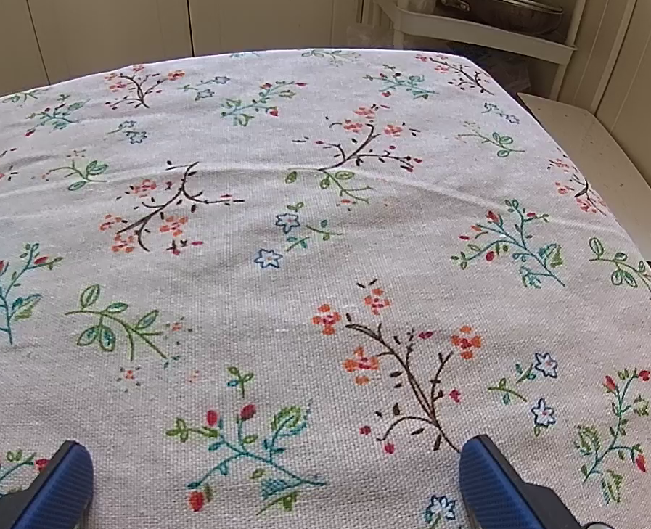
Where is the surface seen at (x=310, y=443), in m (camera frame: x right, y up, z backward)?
(-0.003, -0.047, -0.112)

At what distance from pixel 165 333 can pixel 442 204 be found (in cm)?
11.8

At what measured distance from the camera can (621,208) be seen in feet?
1.619

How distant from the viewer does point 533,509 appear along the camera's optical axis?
2.90 inches

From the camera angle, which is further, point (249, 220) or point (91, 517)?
point (249, 220)

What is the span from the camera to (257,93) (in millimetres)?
230

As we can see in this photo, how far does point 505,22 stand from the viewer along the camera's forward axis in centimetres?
64.2

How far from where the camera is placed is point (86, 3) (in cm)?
75.5

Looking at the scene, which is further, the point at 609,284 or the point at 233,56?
the point at 233,56

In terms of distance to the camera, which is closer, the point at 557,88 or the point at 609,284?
the point at 609,284

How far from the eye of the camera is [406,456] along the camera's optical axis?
4.38 inches

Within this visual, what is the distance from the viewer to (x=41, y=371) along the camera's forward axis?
117 millimetres

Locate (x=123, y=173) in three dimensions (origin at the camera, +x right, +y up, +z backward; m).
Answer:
(-0.088, 0.043, -0.182)

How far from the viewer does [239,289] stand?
0.474 feet

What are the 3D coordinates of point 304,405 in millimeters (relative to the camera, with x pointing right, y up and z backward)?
(-6, -39, -119)

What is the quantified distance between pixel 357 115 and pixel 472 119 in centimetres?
6.5

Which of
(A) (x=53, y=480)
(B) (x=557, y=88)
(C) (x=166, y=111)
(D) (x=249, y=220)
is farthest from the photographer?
(B) (x=557, y=88)

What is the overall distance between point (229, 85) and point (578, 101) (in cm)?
75.2

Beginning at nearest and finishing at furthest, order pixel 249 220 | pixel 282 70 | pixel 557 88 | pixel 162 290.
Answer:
pixel 162 290 < pixel 249 220 < pixel 282 70 < pixel 557 88

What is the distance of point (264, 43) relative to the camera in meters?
0.905

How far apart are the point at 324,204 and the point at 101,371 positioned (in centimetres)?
10.1

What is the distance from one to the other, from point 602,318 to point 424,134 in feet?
0.397
